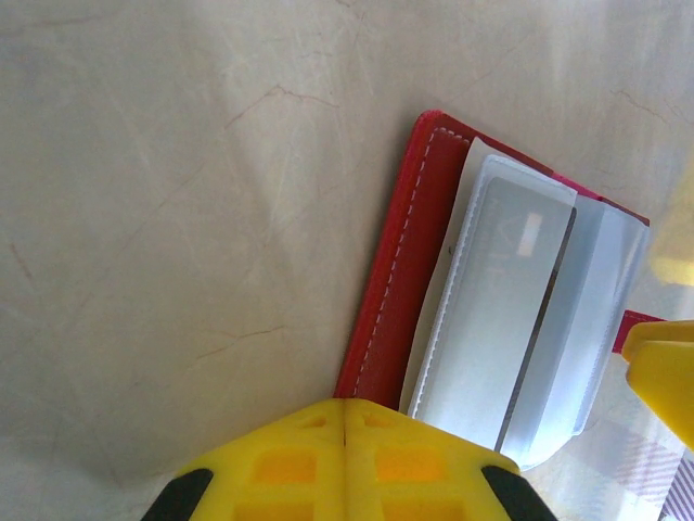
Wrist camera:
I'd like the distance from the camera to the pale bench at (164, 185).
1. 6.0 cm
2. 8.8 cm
1.

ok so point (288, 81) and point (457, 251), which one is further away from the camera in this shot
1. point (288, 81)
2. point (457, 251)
2.

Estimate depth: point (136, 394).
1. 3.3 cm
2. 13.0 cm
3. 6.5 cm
3.

